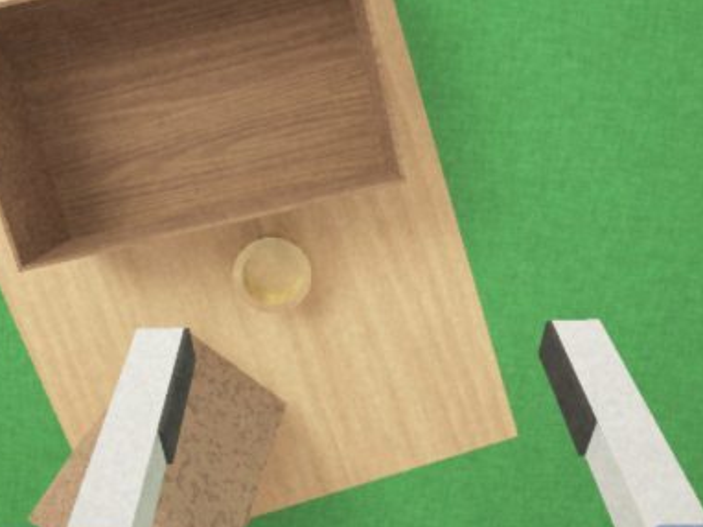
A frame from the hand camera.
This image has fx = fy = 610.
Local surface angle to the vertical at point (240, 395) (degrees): 20
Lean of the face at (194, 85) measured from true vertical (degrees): 90
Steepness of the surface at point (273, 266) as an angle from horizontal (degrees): 0
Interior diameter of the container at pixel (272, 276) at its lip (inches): 1.2
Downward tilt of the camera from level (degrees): 74
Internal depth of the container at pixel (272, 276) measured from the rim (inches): 0.5
